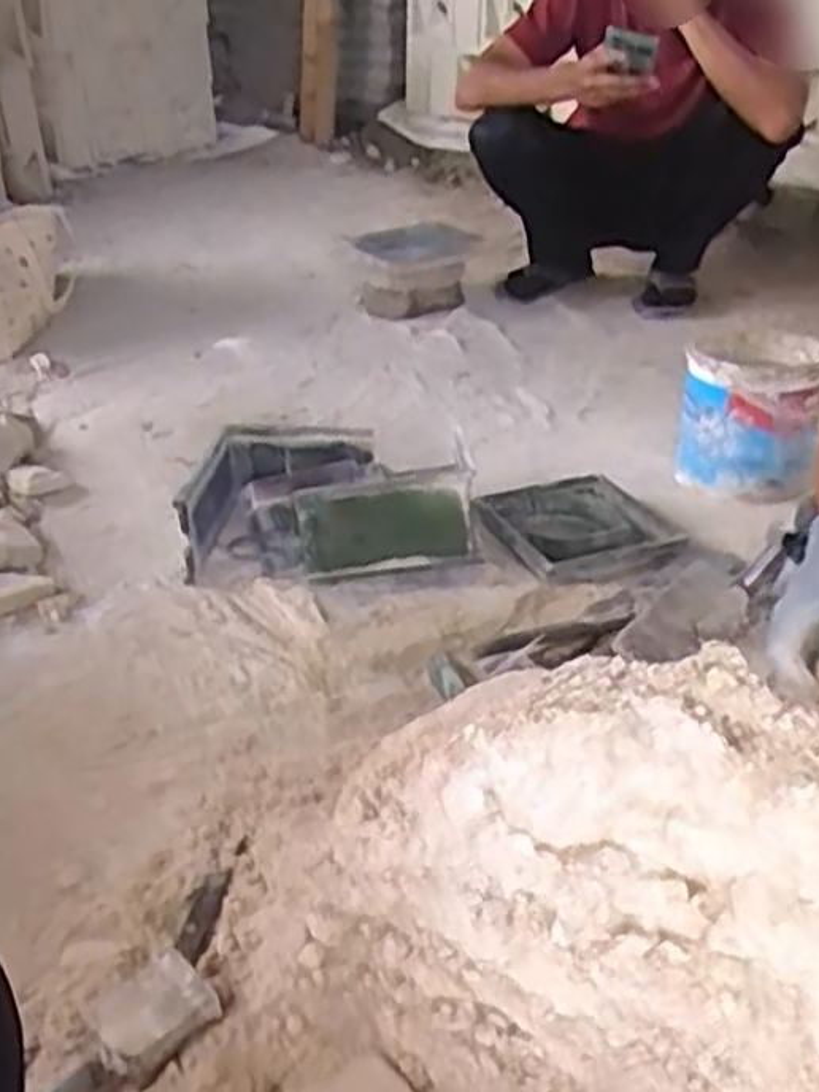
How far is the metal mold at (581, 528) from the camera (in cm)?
132.6
